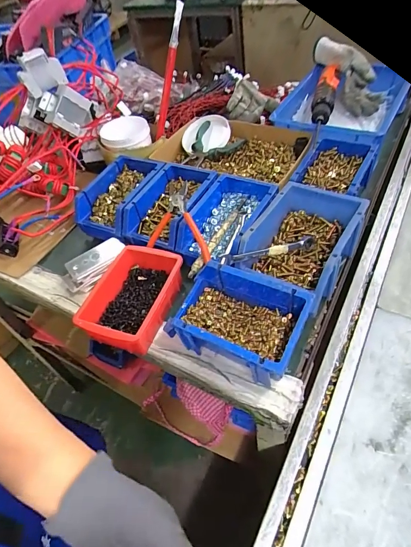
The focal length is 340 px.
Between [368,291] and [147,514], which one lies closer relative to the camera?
[147,514]

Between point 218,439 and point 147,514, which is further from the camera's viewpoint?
point 218,439

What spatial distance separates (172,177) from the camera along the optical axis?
23.35 inches

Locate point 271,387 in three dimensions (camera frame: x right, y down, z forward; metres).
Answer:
(0.077, 0.133, 0.394)

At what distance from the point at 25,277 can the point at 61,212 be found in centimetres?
14.0

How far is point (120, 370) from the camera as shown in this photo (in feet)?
2.722

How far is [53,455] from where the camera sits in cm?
26.5

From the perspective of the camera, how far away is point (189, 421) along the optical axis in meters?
0.728

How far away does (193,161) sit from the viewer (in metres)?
0.638

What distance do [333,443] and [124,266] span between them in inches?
14.20

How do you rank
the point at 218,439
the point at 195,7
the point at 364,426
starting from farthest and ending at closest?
the point at 195,7, the point at 218,439, the point at 364,426

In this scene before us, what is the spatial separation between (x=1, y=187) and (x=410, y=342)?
70.3 cm

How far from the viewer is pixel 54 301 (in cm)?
51.5

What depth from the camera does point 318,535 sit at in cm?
33.0

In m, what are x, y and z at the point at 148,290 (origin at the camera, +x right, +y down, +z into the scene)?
(-0.084, 0.024, 0.497)

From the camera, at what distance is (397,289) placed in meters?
0.483

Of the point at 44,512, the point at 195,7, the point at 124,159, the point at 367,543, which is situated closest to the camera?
the point at 44,512

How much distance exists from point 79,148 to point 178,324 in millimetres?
491

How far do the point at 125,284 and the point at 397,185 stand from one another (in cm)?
51.7

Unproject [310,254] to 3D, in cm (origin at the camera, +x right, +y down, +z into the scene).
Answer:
(15.1, -2.8, 48.5)

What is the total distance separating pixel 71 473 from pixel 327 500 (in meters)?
0.255

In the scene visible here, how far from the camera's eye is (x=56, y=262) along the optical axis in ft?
1.894

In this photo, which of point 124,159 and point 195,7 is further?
point 195,7
